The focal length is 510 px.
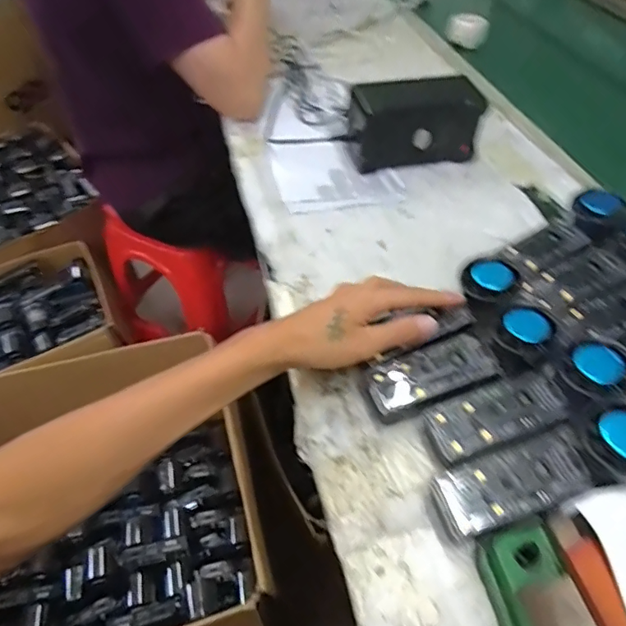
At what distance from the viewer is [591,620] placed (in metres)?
0.292

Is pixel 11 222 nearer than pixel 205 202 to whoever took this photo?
No

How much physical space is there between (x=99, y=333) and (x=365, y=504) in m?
0.950

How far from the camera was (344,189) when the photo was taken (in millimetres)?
618

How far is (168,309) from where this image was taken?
1643 mm

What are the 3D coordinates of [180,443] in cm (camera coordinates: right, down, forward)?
(-26.8, 26.3, 102.2)

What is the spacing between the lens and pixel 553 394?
391mm

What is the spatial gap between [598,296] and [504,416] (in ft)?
0.542

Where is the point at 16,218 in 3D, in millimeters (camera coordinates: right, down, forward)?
(-804, -257, 1369)

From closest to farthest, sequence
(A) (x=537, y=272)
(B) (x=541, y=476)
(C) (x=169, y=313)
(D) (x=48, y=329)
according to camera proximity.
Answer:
(B) (x=541, y=476) → (A) (x=537, y=272) → (D) (x=48, y=329) → (C) (x=169, y=313)

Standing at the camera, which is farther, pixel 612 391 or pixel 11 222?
pixel 11 222

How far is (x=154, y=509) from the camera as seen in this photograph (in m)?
0.922

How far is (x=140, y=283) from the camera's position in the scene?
136.6 cm

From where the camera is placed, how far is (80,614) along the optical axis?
32.11 inches

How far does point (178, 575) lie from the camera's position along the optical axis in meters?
0.852

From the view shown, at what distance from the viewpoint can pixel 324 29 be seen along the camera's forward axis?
0.978 meters

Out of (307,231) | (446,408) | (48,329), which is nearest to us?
(446,408)

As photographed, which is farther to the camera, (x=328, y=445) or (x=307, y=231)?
(x=307, y=231)

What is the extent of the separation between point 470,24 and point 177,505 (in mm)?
1006

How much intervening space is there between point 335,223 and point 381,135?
0.134 meters

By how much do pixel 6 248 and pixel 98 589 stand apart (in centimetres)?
86.8

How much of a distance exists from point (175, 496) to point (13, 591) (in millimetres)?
287

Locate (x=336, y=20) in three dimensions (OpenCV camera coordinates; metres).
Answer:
(0.046, -0.576, 0.994)
